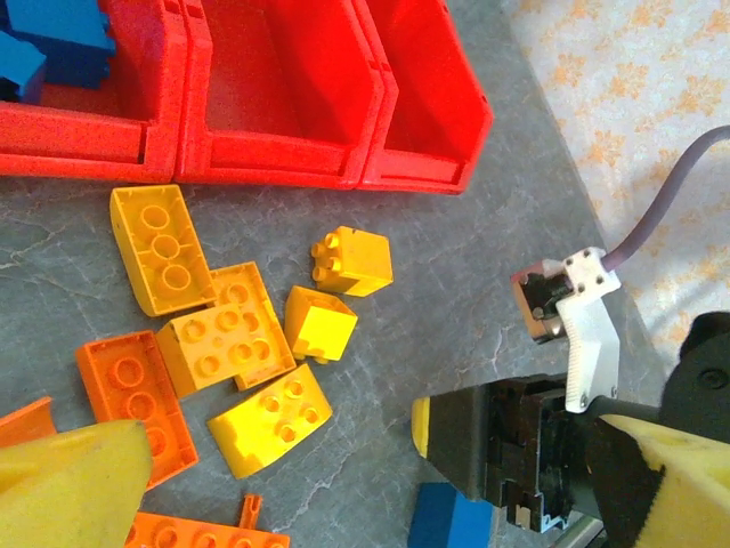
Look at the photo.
Q1. Where does the blue lego at [449, 520] sit, left or right, with respect to the gripper?
A1. right

Q2. In image space from the wrist cam, does the gripper go up or down toward the blue lego at [449, 520]?
A2. down

Q3. How far is the yellow lego at [254, 433] displaced sideways from the gripper fingers? (Unit: m) Roughly is fine. Number only. Use signs: + is right.
A3. -0.05

Q4. How much farther forward along the gripper's pointing direction is the yellow lego at [254, 433] than the fingertips? (Unit: m) Roughly is fine. Number only.
A4. 0.09

Q5. Along the approach vector, what's the offset from the TCP to the blue lego at [449, 520]? (Unit: m) Roughly is fine. Number only.
A5. 0.10

